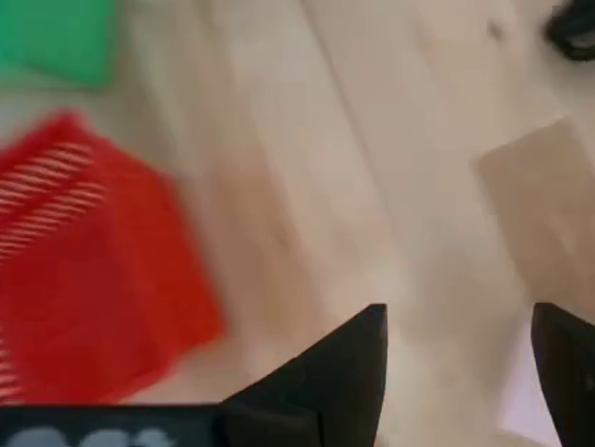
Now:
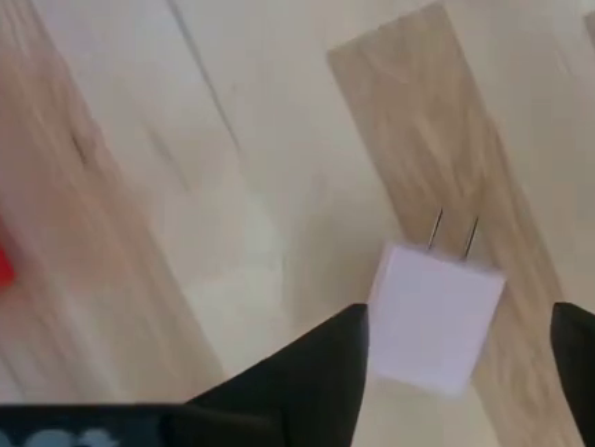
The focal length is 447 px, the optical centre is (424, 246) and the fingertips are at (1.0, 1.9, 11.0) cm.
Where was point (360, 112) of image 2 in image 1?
[499, 208]
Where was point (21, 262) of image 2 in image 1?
[230, 323]
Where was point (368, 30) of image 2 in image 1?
[508, 142]
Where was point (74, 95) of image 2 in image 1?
[282, 202]
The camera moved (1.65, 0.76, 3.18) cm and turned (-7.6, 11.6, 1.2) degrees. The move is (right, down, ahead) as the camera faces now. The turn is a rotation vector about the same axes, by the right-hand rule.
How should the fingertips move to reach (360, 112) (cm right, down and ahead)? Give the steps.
Same point in image 1: (499, 208)
Lens distortion: small
Without the rotation = (499, 208) rotated by (7.6, -11.6, -1.2) degrees = (407, 147)
Disparity in x = 407 - 360 = 47 px
Pixels from centre = 407 - 424 = -17 px
Depth = (focal length × move right - pixels from centre × move ahead) / disparity = (447 × 1.65 - (-17) × 3.18) / 47 = (737.55 - (-54.06)) / 47 = 791.61 / 47 = 16.8 cm
Right of the camera = (x - centre x) × depth / focal length = (360 - 424) × 16.8 / 447 = -2.4 cm
Down from the camera = (y - centre y) × depth / focal length = (112 - 246) × 16.8 / 447 = -5.0 cm
From the fingertips = (right, down, depth) - fingertips = (-2.4, -5.0, 16.8) - (1.0, 1.9, 11.0) = (-3.4, -6.9, 5.8) cm
Between the fingers? no
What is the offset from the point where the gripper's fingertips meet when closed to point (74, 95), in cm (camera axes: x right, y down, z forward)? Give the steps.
Same point in image 1: (282, 202)
Lens distortion: small
Without the rotation = (282, 202) rotated by (7.6, -11.6, -1.2) degrees = (167, 138)
Disparity in x = 167 - 74 = 93 px
Pixels from centre = 167 - 424 = -257 px
Depth = (focal length × move right - pixels from centre × move ahead) / disparity = (447 × 1.65 - (-257) × 3.18) / 93 = (737.55 - (-817.26)) / 93 = 1554.81 / 93 = 16.7 cm
Right of the camera ≈ -13.2 cm
Down from the camera ≈ -5.8 cm
From the fingertips = (right, down, depth) - fingertips = (-13.2, -5.8, 16.7) - (1.0, 1.9, 11.0) = (-14.2, -7.7, 5.7) cm
Between the fingers? no
